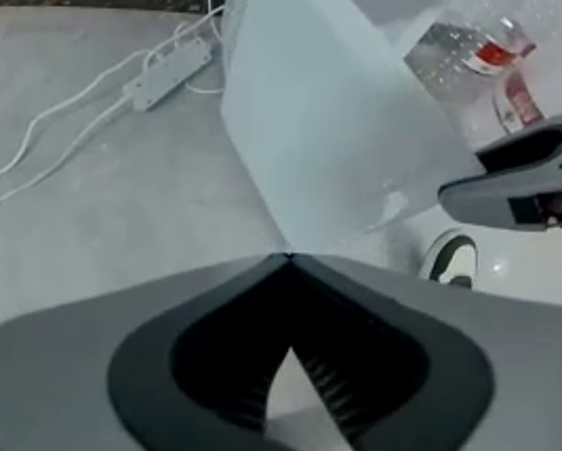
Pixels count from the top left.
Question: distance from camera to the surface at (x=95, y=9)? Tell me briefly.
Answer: The z-distance from the camera to the surface at (x=95, y=9) is 54.8 cm.

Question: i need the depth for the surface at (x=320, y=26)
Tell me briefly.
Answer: From where the picture was taken, the surface at (x=320, y=26) is about 23.8 cm away.

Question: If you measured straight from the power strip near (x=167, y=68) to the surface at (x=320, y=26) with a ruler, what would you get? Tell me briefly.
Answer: From the power strip near (x=167, y=68) to the surface at (x=320, y=26) it is 41.7 cm.

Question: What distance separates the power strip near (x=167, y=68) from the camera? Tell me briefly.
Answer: The z-distance from the camera to the power strip near (x=167, y=68) is 54.1 cm.

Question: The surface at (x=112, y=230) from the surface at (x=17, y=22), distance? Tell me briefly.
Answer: The 3D distance between the surface at (x=112, y=230) and the surface at (x=17, y=22) comes to 52.8 cm.

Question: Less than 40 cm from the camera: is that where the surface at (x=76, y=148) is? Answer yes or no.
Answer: No.

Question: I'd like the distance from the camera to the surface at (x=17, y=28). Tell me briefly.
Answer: In this image, the depth of the surface at (x=17, y=28) is roughly 48.4 cm.

